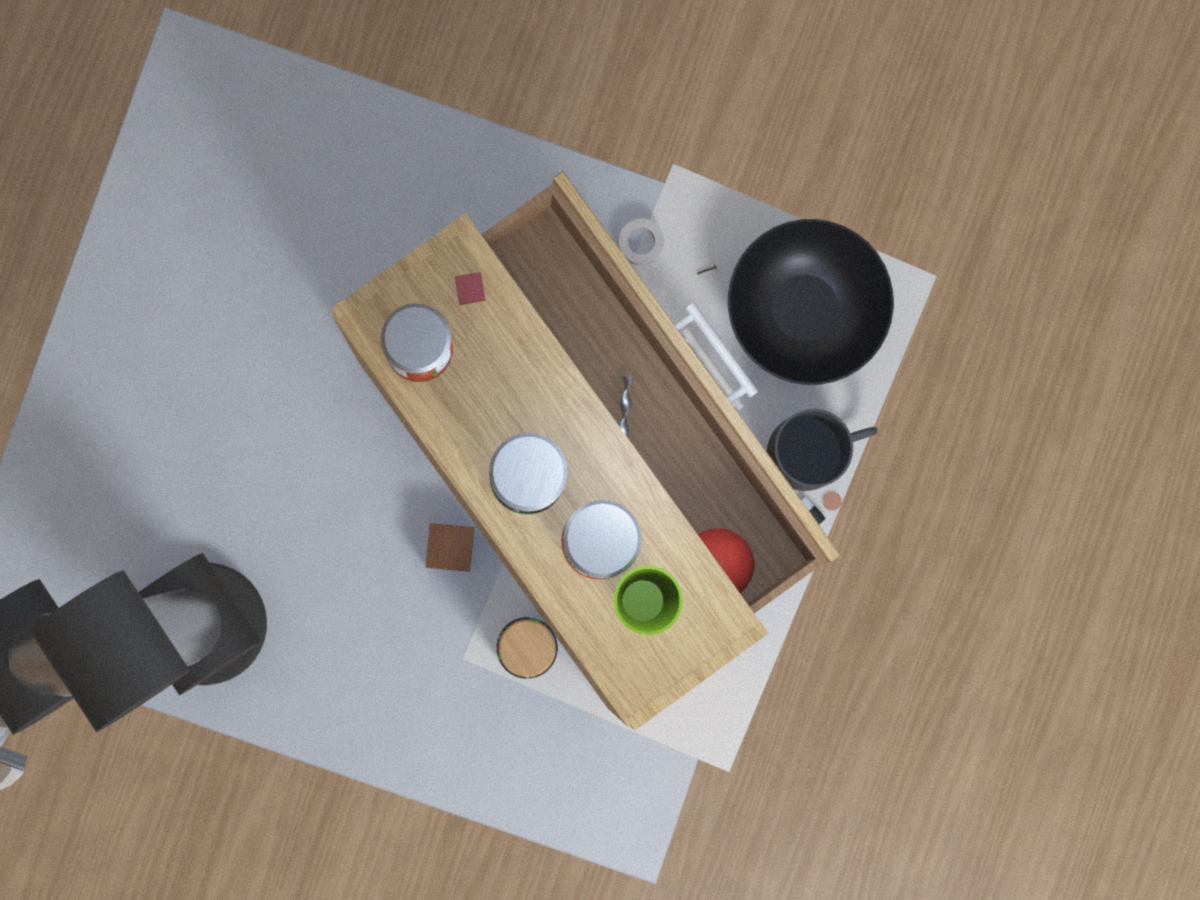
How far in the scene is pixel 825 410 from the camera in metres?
3.501

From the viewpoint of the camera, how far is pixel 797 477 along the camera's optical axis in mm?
3603

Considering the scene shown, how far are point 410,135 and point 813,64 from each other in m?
1.100

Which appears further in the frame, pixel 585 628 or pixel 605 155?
pixel 605 155

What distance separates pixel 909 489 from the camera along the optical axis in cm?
452.4

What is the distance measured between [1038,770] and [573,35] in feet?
4.186

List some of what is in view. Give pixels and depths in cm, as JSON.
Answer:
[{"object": "cube", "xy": [449, 547], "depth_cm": 354.0}, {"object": "coin", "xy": [831, 501], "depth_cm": 360.5}]

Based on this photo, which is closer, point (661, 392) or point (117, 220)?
point (661, 392)

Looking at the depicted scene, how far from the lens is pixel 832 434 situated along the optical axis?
3.607 m

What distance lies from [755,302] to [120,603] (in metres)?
0.965

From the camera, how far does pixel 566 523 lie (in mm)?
2911

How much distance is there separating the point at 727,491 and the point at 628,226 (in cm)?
54.0

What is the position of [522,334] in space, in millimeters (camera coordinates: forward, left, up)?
(3024, 76, 113)

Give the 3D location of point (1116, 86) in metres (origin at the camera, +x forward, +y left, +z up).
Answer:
(4.566, -0.764, 0.538)

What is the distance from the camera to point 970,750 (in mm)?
4507

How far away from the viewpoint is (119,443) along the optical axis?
3585mm

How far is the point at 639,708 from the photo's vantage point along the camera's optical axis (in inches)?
118.44

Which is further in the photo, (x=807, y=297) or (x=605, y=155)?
(x=605, y=155)
